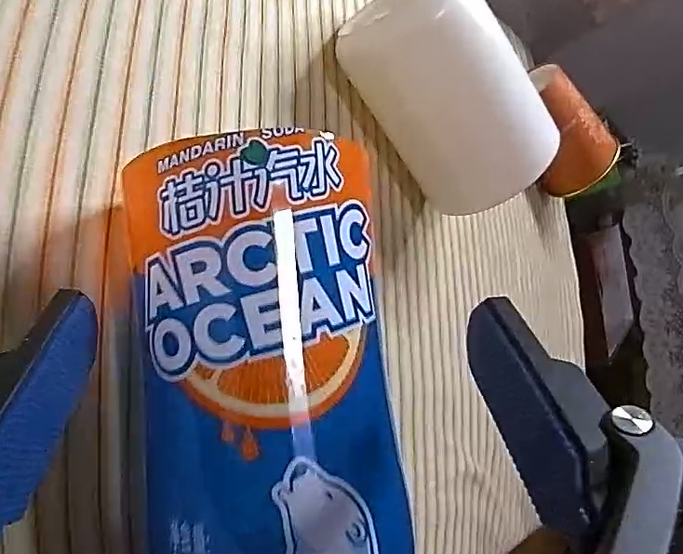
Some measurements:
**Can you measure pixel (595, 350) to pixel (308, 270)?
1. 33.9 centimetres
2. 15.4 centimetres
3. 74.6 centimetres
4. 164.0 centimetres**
3

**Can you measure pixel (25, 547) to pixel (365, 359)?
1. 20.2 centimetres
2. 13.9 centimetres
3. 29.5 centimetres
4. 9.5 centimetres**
4

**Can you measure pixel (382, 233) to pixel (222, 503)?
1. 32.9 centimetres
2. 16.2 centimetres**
2

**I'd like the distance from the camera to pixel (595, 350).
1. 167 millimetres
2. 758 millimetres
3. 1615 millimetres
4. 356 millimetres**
2

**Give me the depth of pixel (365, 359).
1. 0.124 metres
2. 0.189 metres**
1

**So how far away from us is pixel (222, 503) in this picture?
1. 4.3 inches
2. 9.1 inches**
1

